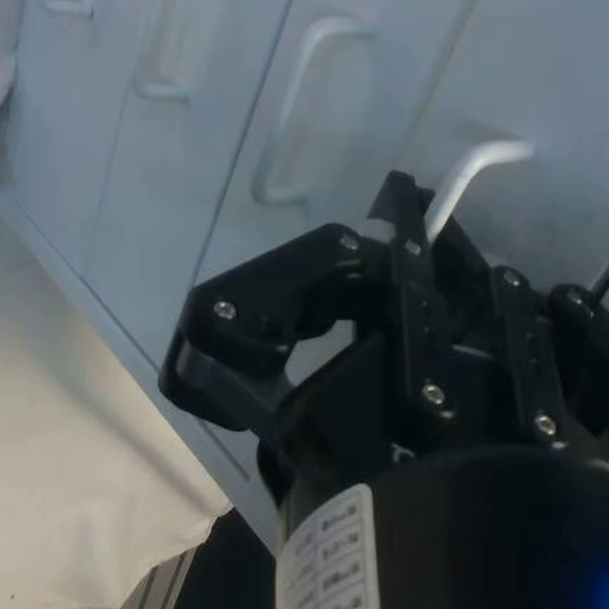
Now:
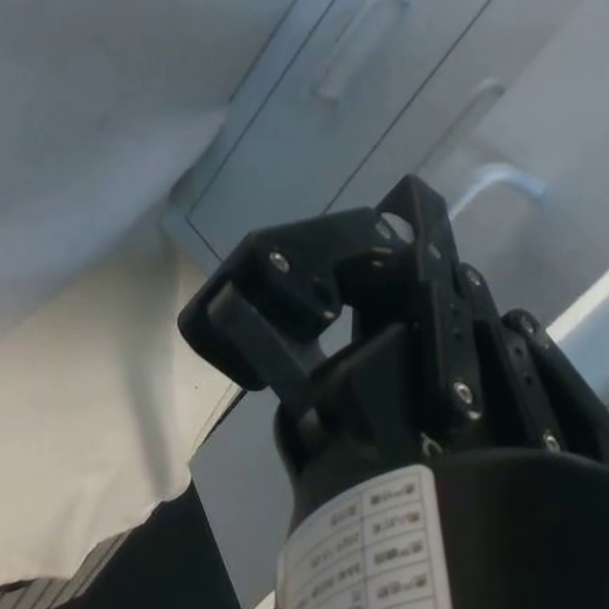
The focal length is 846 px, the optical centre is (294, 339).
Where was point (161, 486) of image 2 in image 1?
[198, 502]
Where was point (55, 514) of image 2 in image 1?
[67, 545]
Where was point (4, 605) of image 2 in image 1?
out of view
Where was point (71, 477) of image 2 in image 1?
[66, 504]
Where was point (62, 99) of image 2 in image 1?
out of view
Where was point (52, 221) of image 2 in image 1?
out of view
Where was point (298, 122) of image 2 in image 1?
[69, 51]
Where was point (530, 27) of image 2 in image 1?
out of view
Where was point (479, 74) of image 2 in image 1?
out of view
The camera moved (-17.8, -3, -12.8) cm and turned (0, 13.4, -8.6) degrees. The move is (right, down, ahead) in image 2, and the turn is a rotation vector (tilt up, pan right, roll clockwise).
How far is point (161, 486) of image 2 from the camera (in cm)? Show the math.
In image 1: (198, 502)
Lens distortion: small
With the camera's turn undone = (198, 502) rotated by (0, -13.4, 8.6) degrees = (-37, 479)
Disparity in x = -37 − 161 = -198 px
Pixels from centre = -37 − 294 = -331 px
Depth = (focal length × move right − pixels from centre × move ahead) ÷ disparity = (846 × (-17.8) − (-331) × (-12.8)) ÷ (-198) = (-15058.8 − 4236.8) ÷ (-198) = -19295.6 ÷ (-198) = 97.5 cm
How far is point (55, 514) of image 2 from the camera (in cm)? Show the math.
In image 1: (67, 545)
Lens distortion: small
With the camera's turn undone = (67, 545) rotated by (0, -13.4, 8.6) degrees = (-196, 510)
Disparity in x = -196 − 55 = -251 px
Pixels from centre = -196 − 294 = -490 px
Depth = (focal length × move right − pixels from centre × move ahead) ÷ disparity = (846 × (-17.8) − (-490) × (-12.8)) ÷ (-251) = (-15058.8 − 6272) ÷ (-251) = -21330.8 ÷ (-251) = 85.0 cm
